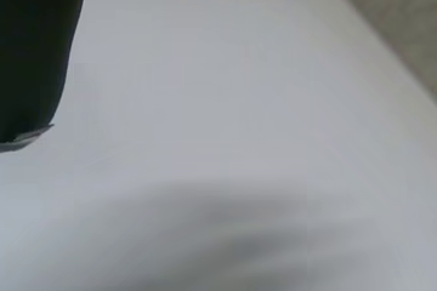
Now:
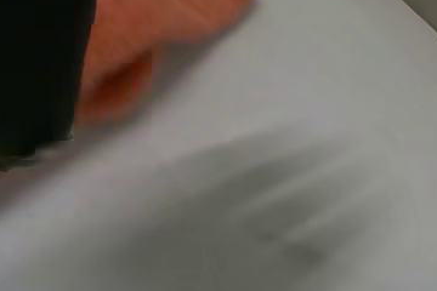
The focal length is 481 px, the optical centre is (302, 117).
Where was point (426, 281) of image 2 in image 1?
out of view
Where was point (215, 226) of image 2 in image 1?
out of view
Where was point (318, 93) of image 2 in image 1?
out of view
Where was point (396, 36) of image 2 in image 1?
out of view
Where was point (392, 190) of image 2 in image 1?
out of view
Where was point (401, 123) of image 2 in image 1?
out of view
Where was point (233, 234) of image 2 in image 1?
out of view
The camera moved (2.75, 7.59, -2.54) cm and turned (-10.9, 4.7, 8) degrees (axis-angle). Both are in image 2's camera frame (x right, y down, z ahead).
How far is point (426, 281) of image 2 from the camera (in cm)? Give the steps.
Match in image 1: out of view, so can't triangulate
Depth ≈ 28.0 cm
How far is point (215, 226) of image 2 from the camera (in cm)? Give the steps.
Match in image 1: out of view, so can't triangulate
Depth ≈ 22.8 cm
